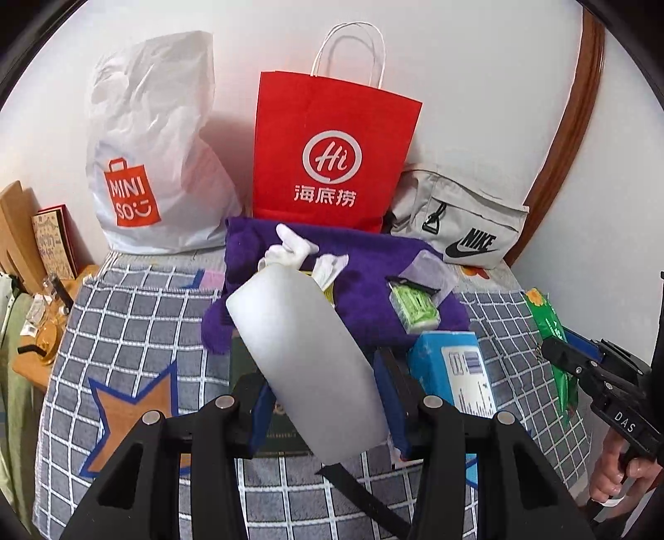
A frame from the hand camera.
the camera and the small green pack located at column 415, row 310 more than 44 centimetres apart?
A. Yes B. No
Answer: B
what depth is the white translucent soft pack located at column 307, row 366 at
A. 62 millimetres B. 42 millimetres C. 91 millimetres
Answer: C
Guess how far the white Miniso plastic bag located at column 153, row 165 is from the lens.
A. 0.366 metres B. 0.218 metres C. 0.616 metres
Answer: B
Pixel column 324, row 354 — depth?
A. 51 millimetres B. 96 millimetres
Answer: B
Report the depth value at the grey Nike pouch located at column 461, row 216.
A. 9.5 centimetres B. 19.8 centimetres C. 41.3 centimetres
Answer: C
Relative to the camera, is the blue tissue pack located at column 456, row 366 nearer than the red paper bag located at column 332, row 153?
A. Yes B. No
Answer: A
